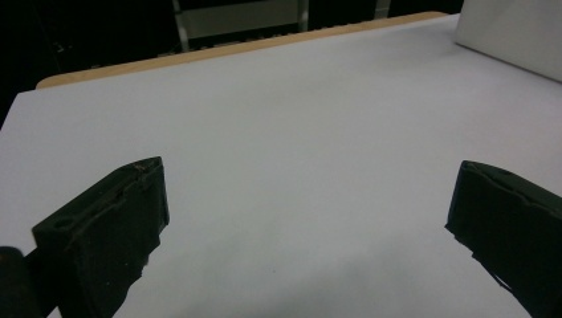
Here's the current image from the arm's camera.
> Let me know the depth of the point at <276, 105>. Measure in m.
Around 0.307 meters.
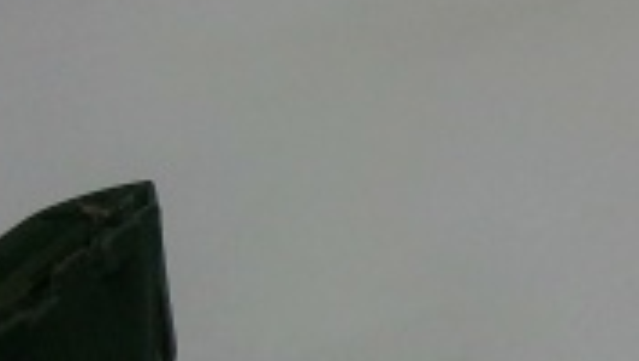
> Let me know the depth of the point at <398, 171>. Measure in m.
Around 0.248 meters.
